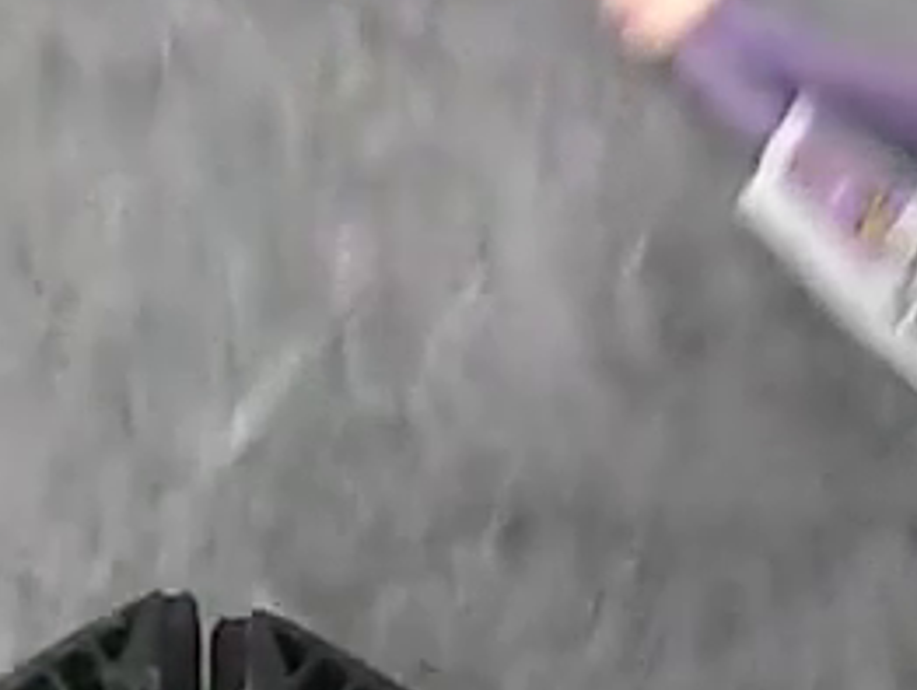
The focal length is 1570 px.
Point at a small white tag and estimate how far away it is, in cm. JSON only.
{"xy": [894, 250], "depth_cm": 18.2}
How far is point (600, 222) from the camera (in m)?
0.181
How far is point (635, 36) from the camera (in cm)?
18.5
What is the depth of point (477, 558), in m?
0.171
